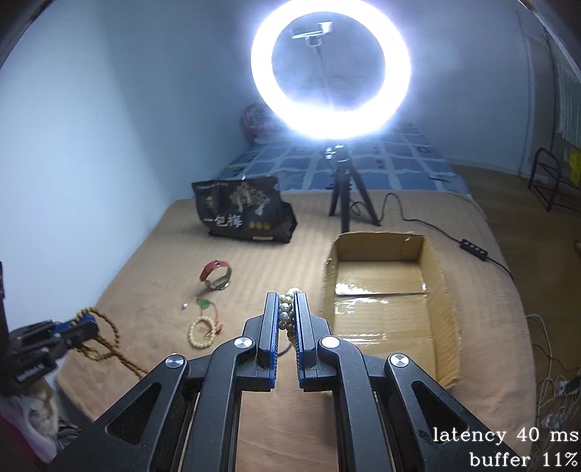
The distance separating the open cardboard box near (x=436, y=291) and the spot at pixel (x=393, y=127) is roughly 119.8 centimetres.
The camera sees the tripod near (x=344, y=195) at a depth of 40.2 centimetres.
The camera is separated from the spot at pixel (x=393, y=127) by 110.5 centimetres.
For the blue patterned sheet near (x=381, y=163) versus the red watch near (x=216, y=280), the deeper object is the blue patterned sheet.
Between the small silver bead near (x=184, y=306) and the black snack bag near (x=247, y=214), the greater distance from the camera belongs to the black snack bag.
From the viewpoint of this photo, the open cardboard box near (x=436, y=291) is 27.6 centimetres away.
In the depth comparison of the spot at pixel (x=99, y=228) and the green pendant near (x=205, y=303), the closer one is the green pendant near (x=205, y=303).
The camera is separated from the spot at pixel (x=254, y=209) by 47.0 centimetres.
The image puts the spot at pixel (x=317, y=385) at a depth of 6.7 centimetres.
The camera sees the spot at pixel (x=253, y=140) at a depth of 117.8 centimetres.
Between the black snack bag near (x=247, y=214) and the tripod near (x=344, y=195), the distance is 21.2 centimetres.
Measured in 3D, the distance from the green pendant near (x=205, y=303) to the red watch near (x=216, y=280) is 5.5 centimetres.
